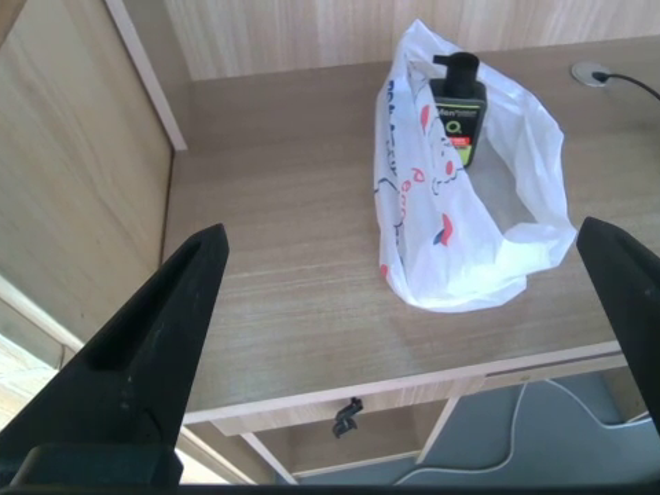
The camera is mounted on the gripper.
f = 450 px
1. In terms of distance from the camera, by what margin does the bag seen at 469,193 exceed the spot at 116,418? Round it.
approx. 26 centimetres
2. The spot at 73,345 — depth? Round it.
approx. 31 centimetres
3. Compute the depth of the spot at 289,239 in camera coordinates. Round it.
approx. 48 centimetres
4. depth of the spot at 234,437
Round it.
approx. 65 centimetres
5. how far away is the spot at 607,437 from the camera in this shot
Round it.
approx. 96 centimetres
6. For this image, determine the depth of the spot at 85,420. Round it.
approx. 7 centimetres
7. From this vantage point, how far off is the spot at 101,191? Round it.
approx. 37 centimetres
